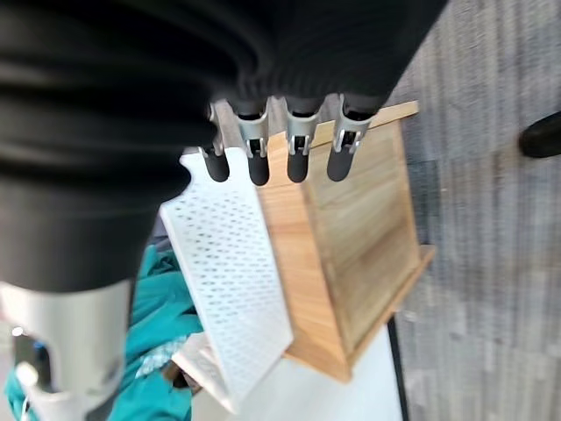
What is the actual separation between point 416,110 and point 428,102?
0.245 ft

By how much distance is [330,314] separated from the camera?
1.231 feet

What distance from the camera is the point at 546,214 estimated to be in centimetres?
63.5

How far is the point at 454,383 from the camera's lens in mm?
941

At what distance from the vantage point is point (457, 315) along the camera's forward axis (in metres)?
0.849

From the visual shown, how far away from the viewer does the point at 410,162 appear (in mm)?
768

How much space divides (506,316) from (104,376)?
101.7cm

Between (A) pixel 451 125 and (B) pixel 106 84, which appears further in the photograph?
(A) pixel 451 125

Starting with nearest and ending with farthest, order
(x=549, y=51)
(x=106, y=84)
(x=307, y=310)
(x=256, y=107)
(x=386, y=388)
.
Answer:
(x=106, y=84) < (x=256, y=107) < (x=307, y=310) < (x=549, y=51) < (x=386, y=388)

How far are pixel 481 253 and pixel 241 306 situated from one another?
73.1 cm

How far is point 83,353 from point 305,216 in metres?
0.289

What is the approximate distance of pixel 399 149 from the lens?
56.7 centimetres

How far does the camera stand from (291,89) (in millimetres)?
72

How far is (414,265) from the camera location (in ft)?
2.092

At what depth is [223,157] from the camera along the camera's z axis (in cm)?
16.1

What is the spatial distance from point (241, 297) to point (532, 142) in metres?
0.688

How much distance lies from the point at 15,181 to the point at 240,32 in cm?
4.8

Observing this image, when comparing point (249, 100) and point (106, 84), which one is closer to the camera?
point (106, 84)

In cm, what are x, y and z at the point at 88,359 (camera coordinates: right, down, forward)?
(-4.2, 3.2, 6.5)

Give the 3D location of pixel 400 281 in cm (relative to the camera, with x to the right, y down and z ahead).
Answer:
(27.5, 12.0, 57.5)

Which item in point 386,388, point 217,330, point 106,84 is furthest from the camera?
point 386,388

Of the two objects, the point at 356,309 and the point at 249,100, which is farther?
the point at 356,309

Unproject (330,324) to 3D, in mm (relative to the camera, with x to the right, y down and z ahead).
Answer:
(88, 139, 382)
